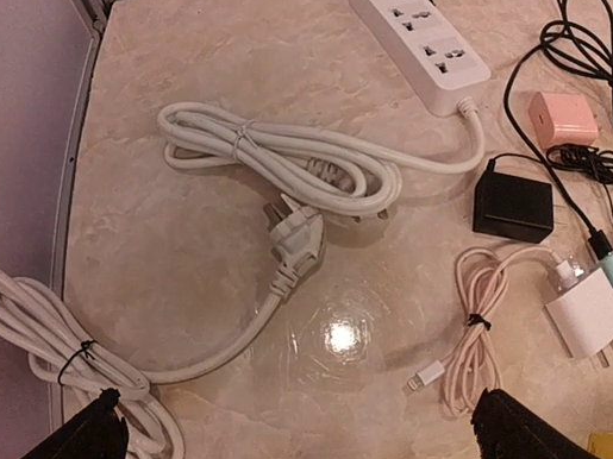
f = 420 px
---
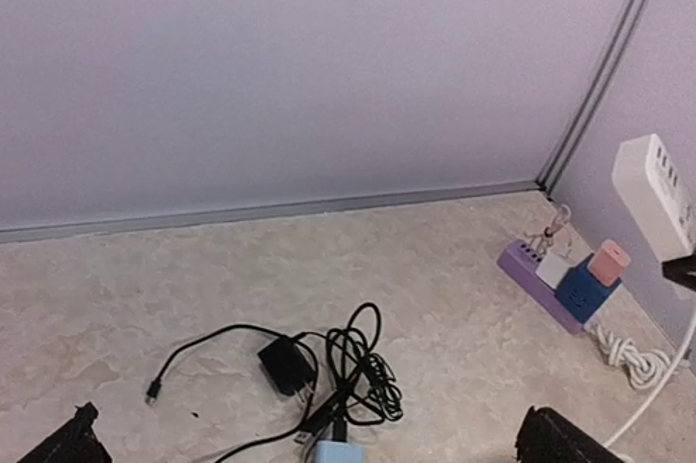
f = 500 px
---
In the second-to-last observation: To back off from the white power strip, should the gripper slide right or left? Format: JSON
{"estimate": "left"}
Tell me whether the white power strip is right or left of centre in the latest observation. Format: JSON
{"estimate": "right"}
